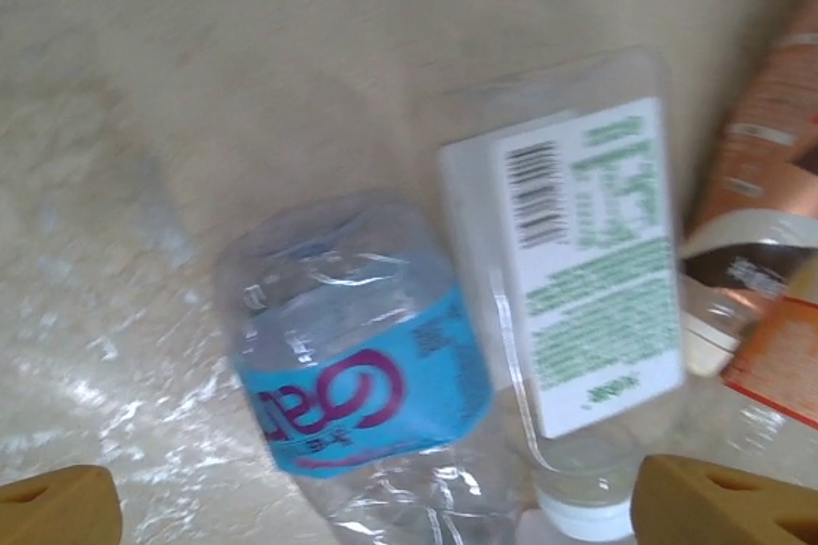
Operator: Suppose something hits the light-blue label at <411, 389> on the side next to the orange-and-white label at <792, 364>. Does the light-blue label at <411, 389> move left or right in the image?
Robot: left
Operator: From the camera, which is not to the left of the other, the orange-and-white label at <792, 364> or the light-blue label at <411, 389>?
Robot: the orange-and-white label
